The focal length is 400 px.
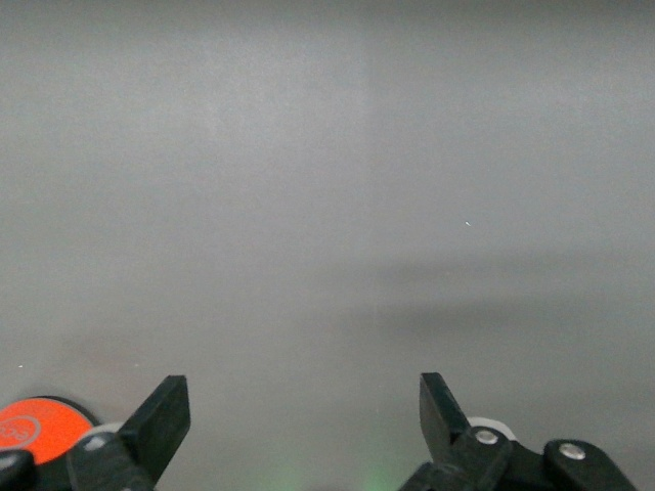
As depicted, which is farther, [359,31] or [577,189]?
[577,189]

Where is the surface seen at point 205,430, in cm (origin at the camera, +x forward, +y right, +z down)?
(63.8, -20.3, 29.2)

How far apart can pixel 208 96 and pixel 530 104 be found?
0.44 m

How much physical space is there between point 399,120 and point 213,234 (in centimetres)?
30.7

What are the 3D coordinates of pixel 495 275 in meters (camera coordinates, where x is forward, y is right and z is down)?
(0.580, 0.242, 0.038)

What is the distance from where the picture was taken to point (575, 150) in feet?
1.78

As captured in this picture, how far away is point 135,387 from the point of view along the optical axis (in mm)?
624

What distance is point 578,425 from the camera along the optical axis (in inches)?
24.70

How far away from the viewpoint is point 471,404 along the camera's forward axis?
24.49 inches

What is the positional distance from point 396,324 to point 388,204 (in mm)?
182

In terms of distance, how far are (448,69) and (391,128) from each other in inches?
4.19

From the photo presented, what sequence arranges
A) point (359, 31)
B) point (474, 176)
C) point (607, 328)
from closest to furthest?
point (359, 31) → point (474, 176) → point (607, 328)

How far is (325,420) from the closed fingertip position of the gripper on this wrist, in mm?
513

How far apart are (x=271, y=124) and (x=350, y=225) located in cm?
17.7

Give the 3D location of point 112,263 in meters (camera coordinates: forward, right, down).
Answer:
(0.583, -0.323, 0.020)

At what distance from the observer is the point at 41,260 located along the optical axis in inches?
22.95

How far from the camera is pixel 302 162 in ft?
1.81

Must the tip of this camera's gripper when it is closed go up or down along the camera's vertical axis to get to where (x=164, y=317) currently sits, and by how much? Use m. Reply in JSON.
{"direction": "down", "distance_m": 0.040}

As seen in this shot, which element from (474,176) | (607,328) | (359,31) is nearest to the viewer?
(359,31)

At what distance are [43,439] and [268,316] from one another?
1.238ft

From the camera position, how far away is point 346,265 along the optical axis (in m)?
0.58

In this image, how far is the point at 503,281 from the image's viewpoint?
1.910ft

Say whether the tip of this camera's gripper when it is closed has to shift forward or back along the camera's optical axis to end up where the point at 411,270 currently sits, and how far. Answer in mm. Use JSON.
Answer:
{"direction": "forward", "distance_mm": 416}

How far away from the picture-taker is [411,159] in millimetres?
549

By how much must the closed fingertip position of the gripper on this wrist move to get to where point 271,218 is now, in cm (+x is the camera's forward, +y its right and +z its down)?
(40.3, -7.4, -10.7)

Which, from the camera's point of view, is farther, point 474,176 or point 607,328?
point 607,328

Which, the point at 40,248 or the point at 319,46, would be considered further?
the point at 40,248
